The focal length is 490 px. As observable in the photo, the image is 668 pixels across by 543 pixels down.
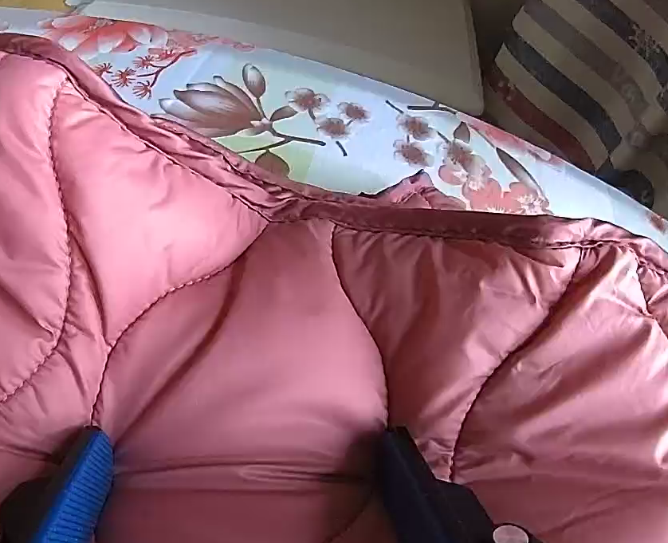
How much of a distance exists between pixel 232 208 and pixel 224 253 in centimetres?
1.3

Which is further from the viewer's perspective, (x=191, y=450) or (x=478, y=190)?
(x=478, y=190)

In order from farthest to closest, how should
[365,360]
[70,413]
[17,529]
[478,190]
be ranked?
[478,190] → [365,360] → [70,413] → [17,529]

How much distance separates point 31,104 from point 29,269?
0.141 ft

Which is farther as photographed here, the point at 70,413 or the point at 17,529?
the point at 70,413

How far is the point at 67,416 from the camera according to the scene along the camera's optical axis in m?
0.097

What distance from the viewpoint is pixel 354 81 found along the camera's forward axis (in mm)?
259

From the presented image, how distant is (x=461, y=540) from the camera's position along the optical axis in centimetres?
7.3

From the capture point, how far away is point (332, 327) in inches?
4.69

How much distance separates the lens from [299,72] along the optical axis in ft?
0.834

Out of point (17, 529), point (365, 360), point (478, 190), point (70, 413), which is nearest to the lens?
point (17, 529)

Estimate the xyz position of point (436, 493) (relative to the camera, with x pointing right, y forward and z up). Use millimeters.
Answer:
(21, 87, -41)

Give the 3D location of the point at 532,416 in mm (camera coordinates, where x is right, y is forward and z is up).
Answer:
(51, 112, -34)

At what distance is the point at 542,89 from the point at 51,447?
2.143 ft

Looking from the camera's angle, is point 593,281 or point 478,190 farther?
point 478,190

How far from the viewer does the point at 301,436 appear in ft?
0.351

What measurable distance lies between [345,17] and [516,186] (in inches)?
19.06

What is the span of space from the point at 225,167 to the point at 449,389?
8.4cm

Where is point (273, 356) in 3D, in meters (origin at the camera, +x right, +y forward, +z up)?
(-0.014, 0.112, -0.019)

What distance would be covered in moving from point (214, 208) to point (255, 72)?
0.148m

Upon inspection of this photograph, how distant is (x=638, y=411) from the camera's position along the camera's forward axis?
11.2 centimetres

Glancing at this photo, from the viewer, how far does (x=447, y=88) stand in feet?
1.873

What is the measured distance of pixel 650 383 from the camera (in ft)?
0.376
